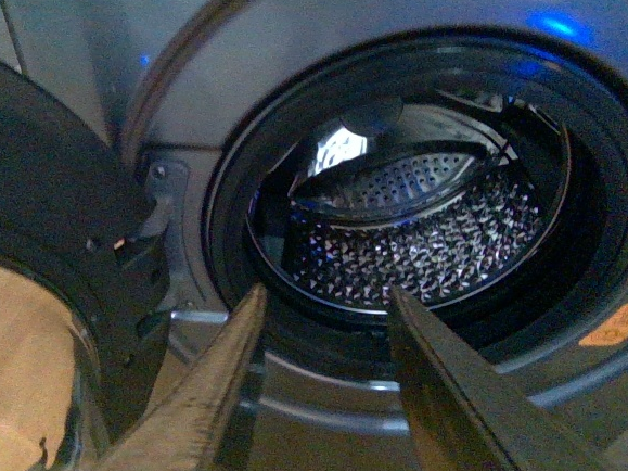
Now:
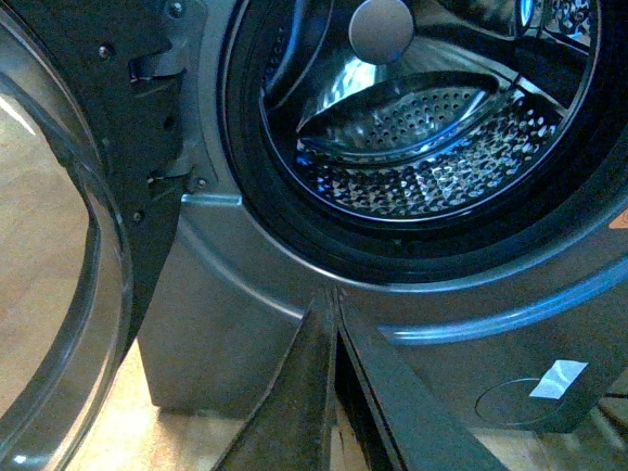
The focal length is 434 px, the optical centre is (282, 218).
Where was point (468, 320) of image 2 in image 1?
hidden
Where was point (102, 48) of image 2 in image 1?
[89, 242]
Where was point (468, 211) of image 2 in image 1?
[447, 307]
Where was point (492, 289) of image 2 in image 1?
hidden
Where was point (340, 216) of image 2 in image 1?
[323, 311]
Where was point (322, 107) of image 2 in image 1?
[314, 172]
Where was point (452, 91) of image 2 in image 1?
[442, 156]
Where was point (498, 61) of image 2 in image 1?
[488, 125]
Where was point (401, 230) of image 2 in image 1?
[383, 324]
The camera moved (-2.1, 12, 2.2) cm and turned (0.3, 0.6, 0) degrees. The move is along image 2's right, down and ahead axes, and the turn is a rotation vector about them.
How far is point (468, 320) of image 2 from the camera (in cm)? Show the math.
Same point in image 1: hidden, so can't triangulate
Depth by eye ≈ 48.6 cm
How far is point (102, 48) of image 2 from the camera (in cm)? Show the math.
Same point in image 1: (89, 242)
Lens distortion: small
Corrected for the turn = (89, 242) rotated by (-0.3, -0.6, 0) degrees = (83, 244)
Shift in y = 244 - 48 = 196 px
Pixels from centre = 244 - 218 = 26 px
Depth = (focal length * move down - pixels from centre * move ahead) / shift = (434 * 12 - 26 * 2.2) / 196 = (5208 - 57.2) / 196 = 5150.8 / 196 = 26.3 cm
